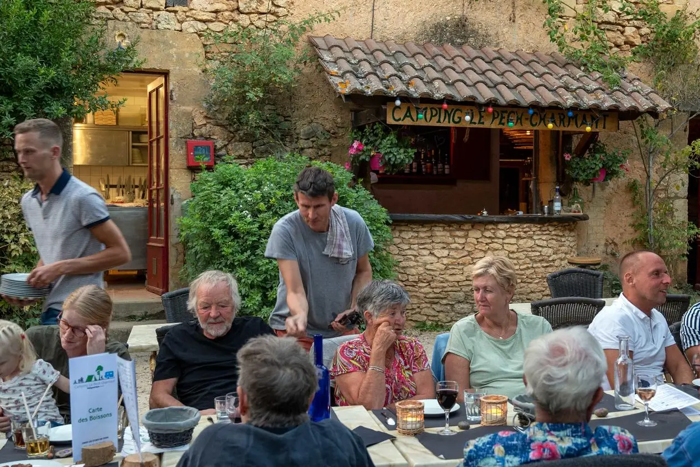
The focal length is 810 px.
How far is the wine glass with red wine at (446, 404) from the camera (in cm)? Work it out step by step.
Endpoints: (447, 380), (447, 435)
Real size ≈ 19.3 cm
Apparent size = 435 − 380 = 55 px
Depth = focal length × real size / apparent size = 810 × 19.3 / 55 = 284.2 cm
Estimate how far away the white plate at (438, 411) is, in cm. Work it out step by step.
Endpoints: (423, 408), (459, 408)
Real size ≈ 13.8 cm
Apparent size = 459 − 423 = 36 px
Depth = focal length × real size / apparent size = 810 × 13.8 / 36 = 310.5 cm
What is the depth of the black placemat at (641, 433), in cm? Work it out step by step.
Endpoints: (593, 425), (687, 417)
Real size ≈ 34.4 cm
Apparent size = √((687 − 593)² + (425 − 417)²) = 94 px
Depth = focal length × real size / apparent size = 810 × 34.4 / 94 = 296.4 cm
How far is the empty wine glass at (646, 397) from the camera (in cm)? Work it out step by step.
Endpoints: (646, 380), (645, 426)
Real size ≈ 17.0 cm
Apparent size = √((646 − 645)² + (426 − 380)²) = 46 px
Depth = focal length × real size / apparent size = 810 × 17.0 / 46 = 299.3 cm
